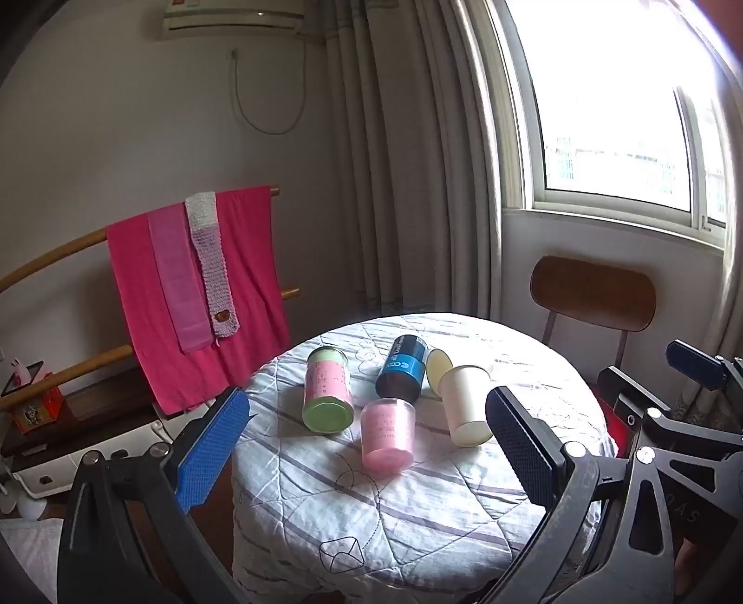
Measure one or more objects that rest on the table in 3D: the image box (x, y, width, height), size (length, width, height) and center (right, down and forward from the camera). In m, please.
- pink cup: [360, 398, 55, 78]; [0.066, 0.058, 0.058]; [0.019, 0.155, 0.292] m

